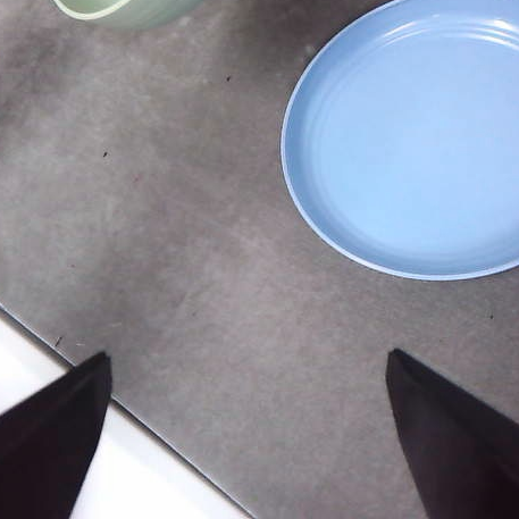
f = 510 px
How big a vertical shift, in the end effector's frame, aims the gripper at the blue plate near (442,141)? Measure in millimeters. Tell me briefly.
=> Offset is 13 mm up.
Compute the lateral displacement of the blue plate from the center of the fingertips. Measure in millimeters. Tell me briefly.
=> My estimate is 127 mm right.
Would the blue plate remain out ahead of the end effector after it moves 200 mm forward?
=> yes
